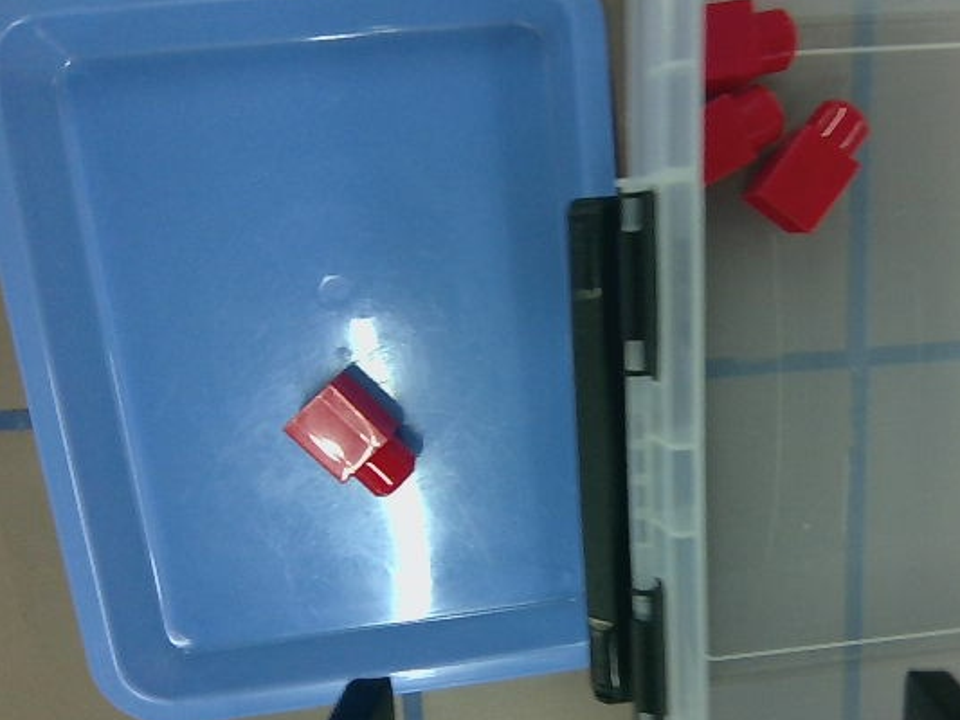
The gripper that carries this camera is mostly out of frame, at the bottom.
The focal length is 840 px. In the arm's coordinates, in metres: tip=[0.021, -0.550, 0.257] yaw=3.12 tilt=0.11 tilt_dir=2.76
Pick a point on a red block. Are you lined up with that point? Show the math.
Red block: pixel (800, 182)
Spot straight below the gripper: (581, 508)
Error right in the picture ≈ 0.109 m
Error up in the picture ≈ 0.114 m
Picture right, in the arm's axes = (cos(yaw), sin(yaw)) = (cos(3.12), sin(3.12)) = (-1.000, 0.022)
Picture up, in the arm's axes = (-sin(yaw), cos(yaw)) = (-0.022, -1.000)
Move = error right × picture right + error up × picture up = 0.109 × (-1.000, 0.022) + 0.114 × (-0.022, -1.000) = (-0.112, -0.112) m
Target = tip + move = (0.021, -0.550) + (-0.112, -0.112) = (-0.091, -0.662) m
Distance to move = √((-0.112)² + (-0.112)²) = 0.158 m
Lined up (within 0.02 m)? 0.158 ≥ 0.02, so no
